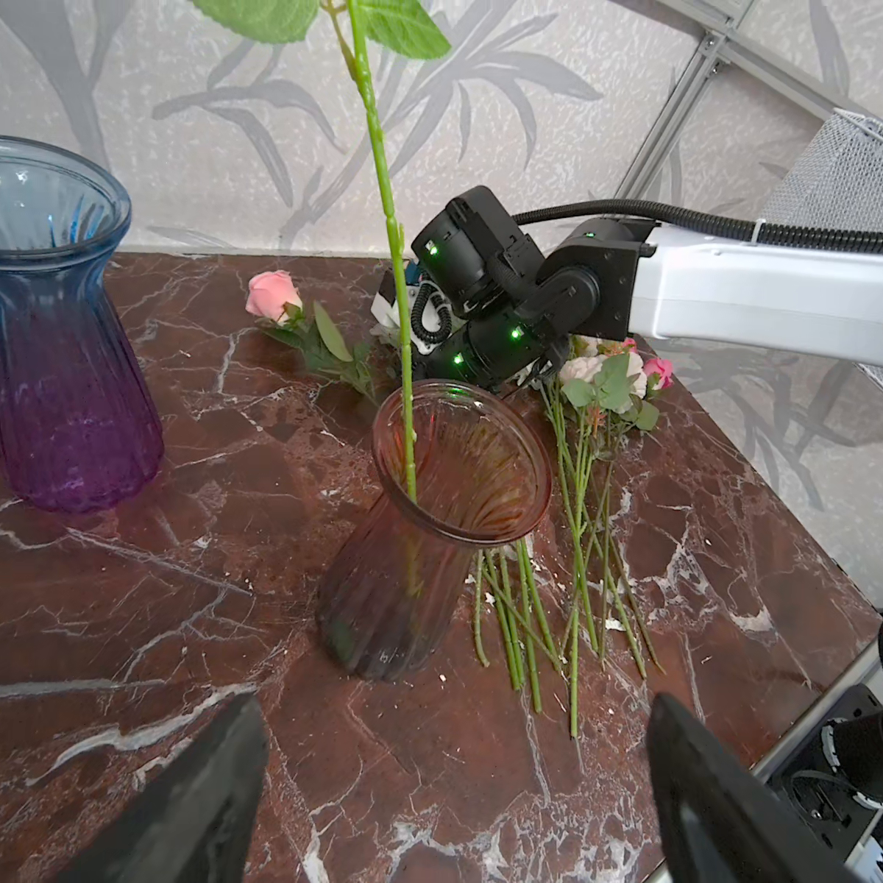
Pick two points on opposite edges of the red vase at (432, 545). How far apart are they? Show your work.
Physical size ≈ 21.0 cm
Endpoints: (388, 679), (484, 391)
Size in the image = √((484 - 388)² + (679 - 391)²) = 304 px
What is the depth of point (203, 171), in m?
0.577
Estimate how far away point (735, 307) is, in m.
0.299
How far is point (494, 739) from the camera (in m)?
0.390
